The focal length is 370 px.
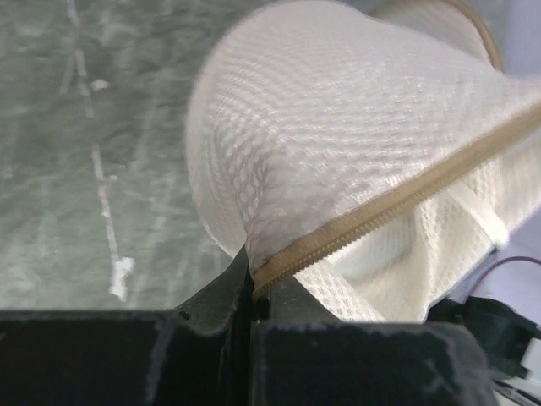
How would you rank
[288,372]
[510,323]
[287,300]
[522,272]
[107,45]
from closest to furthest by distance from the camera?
[288,372] → [287,300] → [107,45] → [510,323] → [522,272]

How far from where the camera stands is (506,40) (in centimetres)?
56.3

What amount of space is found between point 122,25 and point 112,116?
5.8 cm

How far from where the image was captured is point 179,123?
0.888ft

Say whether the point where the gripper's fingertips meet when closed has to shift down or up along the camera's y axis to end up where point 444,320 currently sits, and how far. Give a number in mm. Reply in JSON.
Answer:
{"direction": "down", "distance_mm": 129}

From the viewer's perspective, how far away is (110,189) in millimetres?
250

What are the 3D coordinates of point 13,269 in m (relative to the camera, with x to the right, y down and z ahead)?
(-0.157, 0.041, 0.225)

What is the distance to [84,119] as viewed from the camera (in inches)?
9.16

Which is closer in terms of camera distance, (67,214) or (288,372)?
(288,372)

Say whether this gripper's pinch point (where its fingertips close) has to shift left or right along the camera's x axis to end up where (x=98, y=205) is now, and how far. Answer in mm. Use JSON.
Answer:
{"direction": "left", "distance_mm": 113}

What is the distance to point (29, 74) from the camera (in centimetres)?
21.2

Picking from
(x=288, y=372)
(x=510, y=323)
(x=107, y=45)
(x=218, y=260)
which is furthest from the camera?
(x=510, y=323)

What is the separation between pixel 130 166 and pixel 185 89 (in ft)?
0.23

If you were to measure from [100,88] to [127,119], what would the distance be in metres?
0.03

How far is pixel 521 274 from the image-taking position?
0.65m

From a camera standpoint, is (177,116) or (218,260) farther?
(218,260)

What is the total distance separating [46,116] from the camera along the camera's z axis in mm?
220

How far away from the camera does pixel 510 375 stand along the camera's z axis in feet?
1.23

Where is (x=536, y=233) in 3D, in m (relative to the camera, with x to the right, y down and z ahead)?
(0.461, 0.052, 0.616)

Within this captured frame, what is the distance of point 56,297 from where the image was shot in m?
0.24

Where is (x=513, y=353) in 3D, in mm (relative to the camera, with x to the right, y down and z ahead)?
(263, 162, 383)

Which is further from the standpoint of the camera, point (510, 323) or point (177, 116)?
point (510, 323)

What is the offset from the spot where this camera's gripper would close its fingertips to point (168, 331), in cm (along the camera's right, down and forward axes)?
(-0.7, -0.6, -11.5)

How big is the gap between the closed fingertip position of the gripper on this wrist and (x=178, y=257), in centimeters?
15.9

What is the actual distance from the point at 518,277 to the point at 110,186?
713 mm

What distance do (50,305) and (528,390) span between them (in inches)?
17.62
